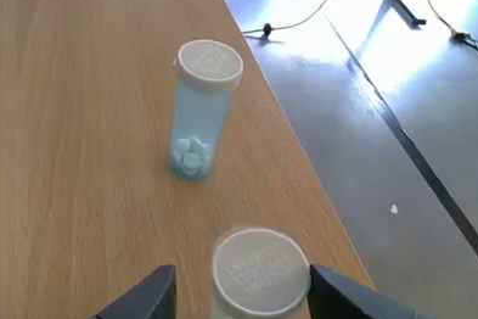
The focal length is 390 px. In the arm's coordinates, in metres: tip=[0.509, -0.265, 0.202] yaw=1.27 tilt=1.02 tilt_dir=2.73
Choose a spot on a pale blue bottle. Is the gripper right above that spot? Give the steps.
Pale blue bottle: pixel (209, 63)
Going straight down, the gripper lands at: (249, 279)
Offset right in the picture ≈ -0.014 m
Offset up in the picture ≈ 0.085 m
Picture right, in the arm's axes = (cos(yaw), sin(yaw)) = (cos(1.27), sin(1.27)) = (0.296, 0.955)
Picture up, in the arm's axes = (-sin(yaw), cos(yaw)) = (-0.955, 0.296)
Move = offset right × picture right + offset up × picture up = -0.014 × (0.296, 0.955) + 0.085 × (-0.955, 0.296) = (-0.085, 0.012) m
New position = tip + move = (0.509, -0.265) + (-0.085, 0.012) = (0.424, -0.253) m
Length of the move = √((-0.085)² + 0.012²) = 0.086 m
Lined up (within 0.02 m)? 0.086 ≥ 0.02, so no
